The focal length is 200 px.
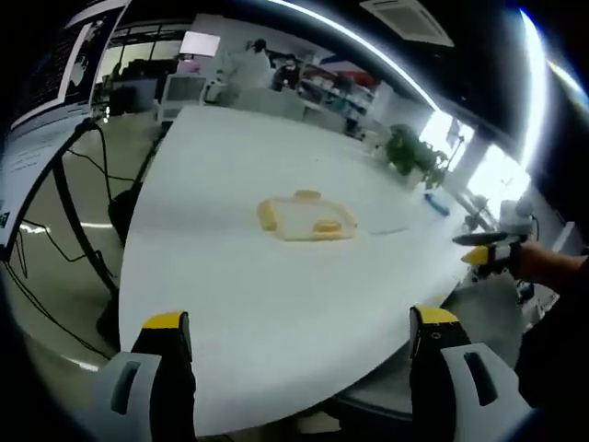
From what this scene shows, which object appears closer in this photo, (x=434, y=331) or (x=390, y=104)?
(x=434, y=331)

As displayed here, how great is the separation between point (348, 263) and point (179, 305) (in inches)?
10.67

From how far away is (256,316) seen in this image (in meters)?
0.207

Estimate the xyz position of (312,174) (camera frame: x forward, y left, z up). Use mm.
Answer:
(556, -36, 137)

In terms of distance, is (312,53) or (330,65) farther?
(330,65)

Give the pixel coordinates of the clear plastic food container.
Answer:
(306, 219)

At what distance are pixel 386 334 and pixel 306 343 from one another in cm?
13.1

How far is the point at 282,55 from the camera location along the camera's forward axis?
3373 millimetres

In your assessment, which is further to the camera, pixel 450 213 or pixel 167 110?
pixel 167 110

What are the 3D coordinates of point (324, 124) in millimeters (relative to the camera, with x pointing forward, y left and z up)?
(2913, -399, 1589)

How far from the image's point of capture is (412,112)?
467.0 cm

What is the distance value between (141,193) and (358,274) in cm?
42.1

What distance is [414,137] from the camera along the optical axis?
80.3 cm

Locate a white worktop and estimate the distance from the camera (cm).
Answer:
(276, 304), 22.9 cm

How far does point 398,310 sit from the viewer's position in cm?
28.1

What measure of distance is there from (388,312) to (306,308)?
14.6 cm

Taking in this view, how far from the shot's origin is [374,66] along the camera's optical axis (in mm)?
3891

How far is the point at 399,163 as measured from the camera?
0.879 meters

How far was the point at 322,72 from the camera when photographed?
3953 millimetres
